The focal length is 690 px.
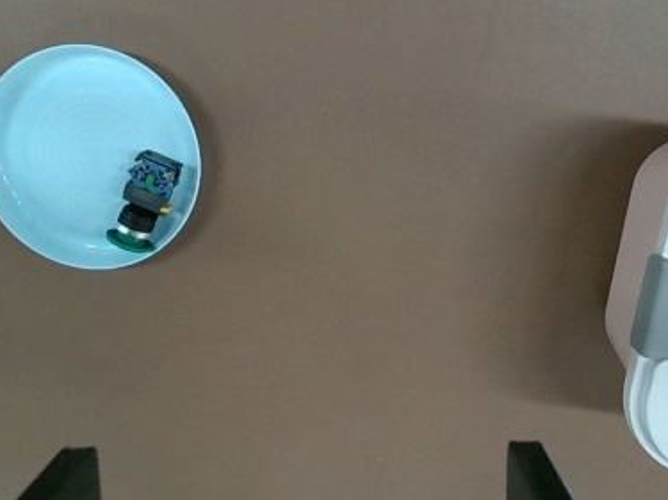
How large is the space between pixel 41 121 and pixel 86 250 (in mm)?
110

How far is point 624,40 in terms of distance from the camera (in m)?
0.516

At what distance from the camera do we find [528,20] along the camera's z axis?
51.6cm

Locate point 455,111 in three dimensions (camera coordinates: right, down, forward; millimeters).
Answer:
(96, -111, 541)

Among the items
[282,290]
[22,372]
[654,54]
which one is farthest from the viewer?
[22,372]

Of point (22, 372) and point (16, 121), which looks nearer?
point (16, 121)

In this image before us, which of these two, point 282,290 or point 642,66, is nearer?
point 642,66

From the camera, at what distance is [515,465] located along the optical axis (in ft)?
0.470

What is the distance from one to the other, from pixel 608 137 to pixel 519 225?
0.326ft

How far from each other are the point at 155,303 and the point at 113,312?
0.130 ft

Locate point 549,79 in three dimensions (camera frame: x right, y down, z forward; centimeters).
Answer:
(16.9, -13.4, 52.9)

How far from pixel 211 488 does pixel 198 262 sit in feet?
0.727

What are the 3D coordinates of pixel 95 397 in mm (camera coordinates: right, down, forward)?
(-215, 132, 638)

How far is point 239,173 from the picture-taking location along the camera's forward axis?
566 mm

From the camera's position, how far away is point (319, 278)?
1.939 ft

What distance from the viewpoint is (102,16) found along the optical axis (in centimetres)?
53.2

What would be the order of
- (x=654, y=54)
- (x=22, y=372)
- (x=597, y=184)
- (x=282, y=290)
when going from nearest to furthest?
(x=654, y=54) → (x=597, y=184) → (x=282, y=290) → (x=22, y=372)

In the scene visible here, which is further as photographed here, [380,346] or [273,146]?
[380,346]

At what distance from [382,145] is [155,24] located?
0.202 metres

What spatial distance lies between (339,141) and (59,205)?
0.782 feet

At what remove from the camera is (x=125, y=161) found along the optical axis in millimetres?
563

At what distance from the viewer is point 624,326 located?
1.595ft

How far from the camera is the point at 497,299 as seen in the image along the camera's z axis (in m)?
0.589
